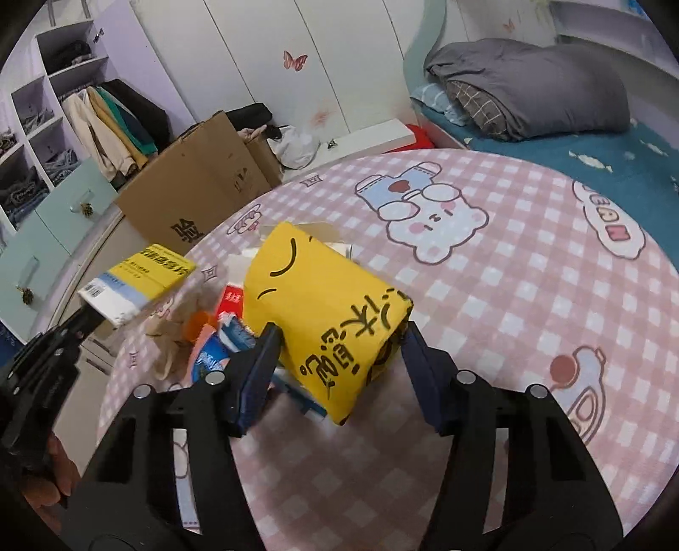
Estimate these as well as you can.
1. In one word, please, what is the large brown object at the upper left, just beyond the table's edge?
Box
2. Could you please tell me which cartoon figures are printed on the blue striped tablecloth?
The tablecloth is actually pink and white checked rather than blue striped, and it has cartoon figures such as a white animal in blue clothes.
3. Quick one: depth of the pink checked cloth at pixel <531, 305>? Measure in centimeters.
The camera is 11.2 cm from the pink checked cloth at pixel <531, 305>.
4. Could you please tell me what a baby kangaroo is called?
A baby kangaroo is called a joey.
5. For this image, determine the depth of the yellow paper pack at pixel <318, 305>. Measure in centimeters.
10.7 cm.
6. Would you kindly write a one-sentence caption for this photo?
A black gripper holds a yellow packet with a smiling face over a table in a bedroom.
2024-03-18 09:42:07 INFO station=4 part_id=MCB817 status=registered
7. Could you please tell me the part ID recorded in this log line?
The part ID recorded in the log line is MCB817.
